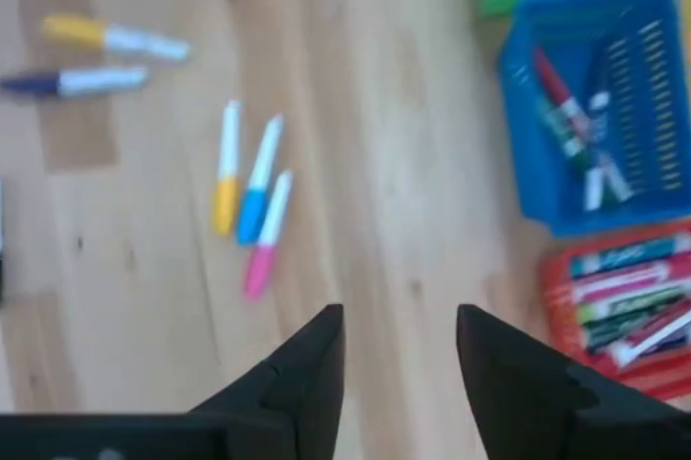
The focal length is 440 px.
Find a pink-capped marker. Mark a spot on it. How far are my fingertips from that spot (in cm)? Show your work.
Where the fingertips would meet: pixel (402, 319), depth ≈ 10.9 cm
Pink-capped marker: pixel (260, 266), depth ≈ 29.7 cm
Ahead = object depth − fingertip depth = 29.7 − 10.9 = 18.8 cm
Right of the fingertips ≈ -7.8 cm
Down from the fingertips ≈ -0.3 cm
Distance = √(ahead² + right² + down²) = √(18.8² + (-7.8)² + (-0.3)²) = 20.4 cm
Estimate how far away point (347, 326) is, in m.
0.316
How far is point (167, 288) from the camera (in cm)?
29.8
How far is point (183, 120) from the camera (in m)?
0.299
